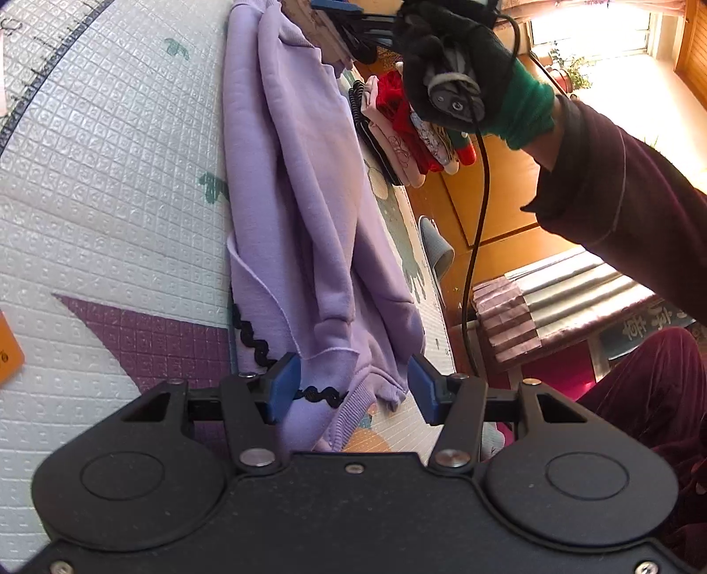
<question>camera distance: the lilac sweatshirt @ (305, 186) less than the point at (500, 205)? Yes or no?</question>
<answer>Yes.</answer>
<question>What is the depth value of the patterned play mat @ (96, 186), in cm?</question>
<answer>10.0cm.</answer>
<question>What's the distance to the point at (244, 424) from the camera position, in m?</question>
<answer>0.070m.</answer>
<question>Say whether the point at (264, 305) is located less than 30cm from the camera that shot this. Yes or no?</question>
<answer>Yes.</answer>
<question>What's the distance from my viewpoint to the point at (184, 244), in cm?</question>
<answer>14.3cm.</answer>
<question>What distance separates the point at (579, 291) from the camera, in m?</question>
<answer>0.921m.</answer>
